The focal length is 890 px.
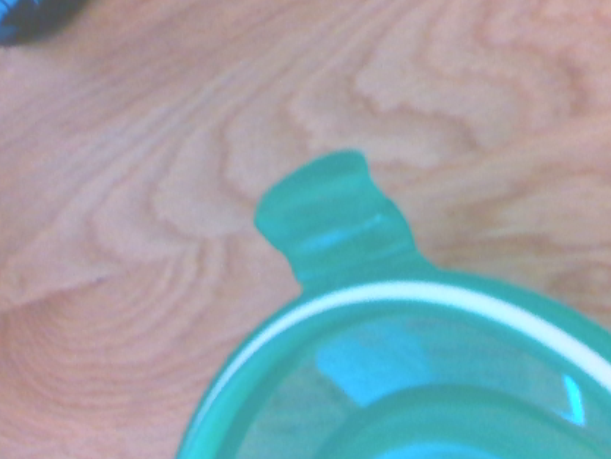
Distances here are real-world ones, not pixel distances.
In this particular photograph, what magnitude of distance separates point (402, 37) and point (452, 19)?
0.016 metres

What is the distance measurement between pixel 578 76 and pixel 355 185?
6.8 centimetres

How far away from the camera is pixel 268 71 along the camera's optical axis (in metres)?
0.265

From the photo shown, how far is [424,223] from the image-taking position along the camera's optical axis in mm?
218

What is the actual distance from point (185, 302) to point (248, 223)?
3.7 centimetres

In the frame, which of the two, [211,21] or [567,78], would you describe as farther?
[211,21]

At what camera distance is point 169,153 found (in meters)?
0.297

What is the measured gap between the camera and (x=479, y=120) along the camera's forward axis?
0.209m

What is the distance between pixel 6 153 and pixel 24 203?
29 mm

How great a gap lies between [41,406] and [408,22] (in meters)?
0.203

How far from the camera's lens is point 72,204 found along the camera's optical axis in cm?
33.7

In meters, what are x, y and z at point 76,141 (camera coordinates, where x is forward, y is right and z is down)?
(0.340, -0.086, -0.033)

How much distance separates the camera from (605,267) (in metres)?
0.184

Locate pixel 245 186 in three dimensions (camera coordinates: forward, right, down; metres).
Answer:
(0.268, -0.018, -0.013)

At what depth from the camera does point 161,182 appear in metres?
0.299

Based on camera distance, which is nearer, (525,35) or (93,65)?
(525,35)

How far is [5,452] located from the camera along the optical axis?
35.2 cm

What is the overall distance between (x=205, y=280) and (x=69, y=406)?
84mm

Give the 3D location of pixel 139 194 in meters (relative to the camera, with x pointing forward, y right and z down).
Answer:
(0.307, -0.057, -0.012)

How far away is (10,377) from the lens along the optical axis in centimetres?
35.5

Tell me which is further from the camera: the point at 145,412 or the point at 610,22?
the point at 145,412
